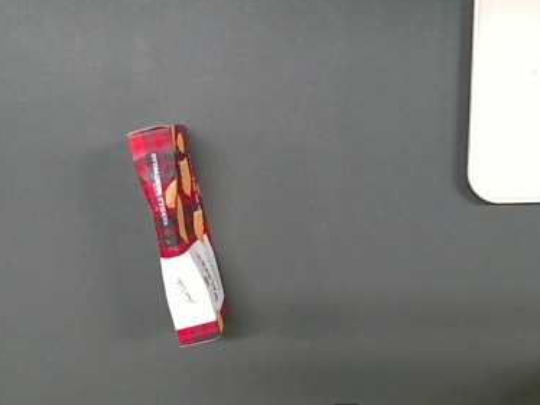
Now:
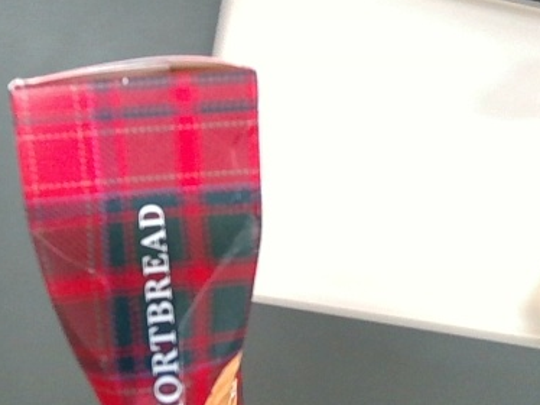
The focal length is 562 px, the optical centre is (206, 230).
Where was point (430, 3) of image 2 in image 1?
out of view
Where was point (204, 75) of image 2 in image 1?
moved
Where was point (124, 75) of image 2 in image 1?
moved
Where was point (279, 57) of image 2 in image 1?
[522, 17]
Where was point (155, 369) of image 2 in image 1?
moved
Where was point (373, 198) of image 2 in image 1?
out of view
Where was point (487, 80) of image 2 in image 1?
out of view
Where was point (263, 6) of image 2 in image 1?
out of view
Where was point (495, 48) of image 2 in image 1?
out of view
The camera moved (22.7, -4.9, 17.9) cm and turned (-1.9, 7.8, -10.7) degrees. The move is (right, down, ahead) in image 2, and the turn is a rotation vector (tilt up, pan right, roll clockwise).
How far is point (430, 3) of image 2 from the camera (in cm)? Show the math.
Same point in image 1: out of view, so can't triangulate
Estimated depth ≈ 42.9 cm
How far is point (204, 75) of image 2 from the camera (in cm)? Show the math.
Same point in image 1: it moved, so can't triangulate
Estimated depth ≈ 9.1 cm
